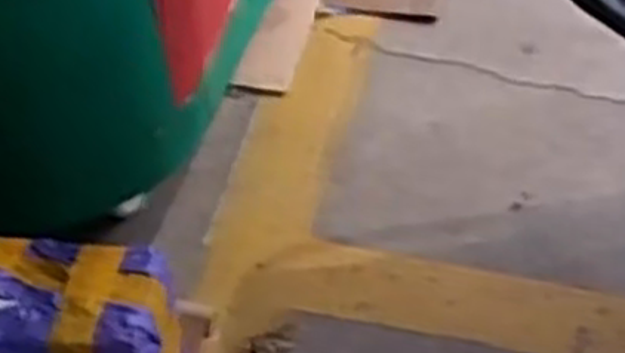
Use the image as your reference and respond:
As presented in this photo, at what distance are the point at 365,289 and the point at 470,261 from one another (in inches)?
6.29

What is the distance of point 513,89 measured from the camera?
188.2cm

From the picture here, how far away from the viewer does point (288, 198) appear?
5.640ft

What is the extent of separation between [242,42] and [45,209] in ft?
1.827

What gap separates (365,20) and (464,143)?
1.040 feet

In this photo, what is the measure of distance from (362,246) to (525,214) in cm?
25.7

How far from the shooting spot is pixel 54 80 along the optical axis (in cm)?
140.8

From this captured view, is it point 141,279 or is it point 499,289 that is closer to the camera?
point 141,279

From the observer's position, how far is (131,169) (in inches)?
60.78

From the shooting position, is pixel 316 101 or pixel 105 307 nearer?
pixel 105 307

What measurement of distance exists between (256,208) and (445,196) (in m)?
0.291

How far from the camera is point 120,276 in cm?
118.3

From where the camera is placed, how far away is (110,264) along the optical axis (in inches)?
47.19

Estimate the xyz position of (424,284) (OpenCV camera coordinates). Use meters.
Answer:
(0.163, 0.156, 1.630)

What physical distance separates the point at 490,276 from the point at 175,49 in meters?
0.556

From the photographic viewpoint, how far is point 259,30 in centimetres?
197.1

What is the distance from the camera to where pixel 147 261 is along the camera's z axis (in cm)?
121.4

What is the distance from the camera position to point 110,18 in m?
1.382

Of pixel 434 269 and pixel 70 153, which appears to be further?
pixel 434 269

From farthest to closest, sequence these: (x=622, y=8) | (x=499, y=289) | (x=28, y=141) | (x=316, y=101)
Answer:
(x=316, y=101) > (x=499, y=289) > (x=28, y=141) > (x=622, y=8)

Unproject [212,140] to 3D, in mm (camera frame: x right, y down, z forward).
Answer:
(-160, -58, 1809)

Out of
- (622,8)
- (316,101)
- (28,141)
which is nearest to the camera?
(622,8)

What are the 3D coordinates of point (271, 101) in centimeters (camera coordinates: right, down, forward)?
(-6.8, -12.4, 187.8)
